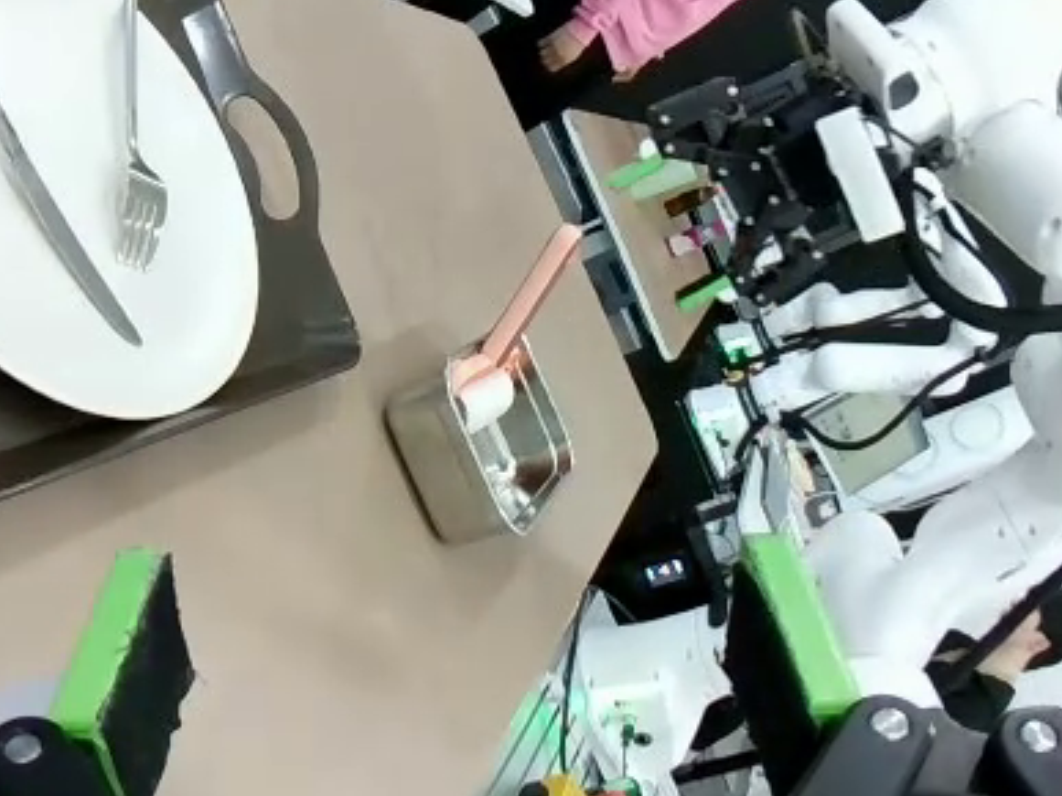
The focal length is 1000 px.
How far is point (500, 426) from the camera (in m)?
0.790
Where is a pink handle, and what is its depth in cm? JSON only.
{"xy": [563, 245], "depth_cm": 68.1}
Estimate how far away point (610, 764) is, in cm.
103.6
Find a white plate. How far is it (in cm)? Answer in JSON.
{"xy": [39, 15], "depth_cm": 45.9}
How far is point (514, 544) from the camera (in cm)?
74.5
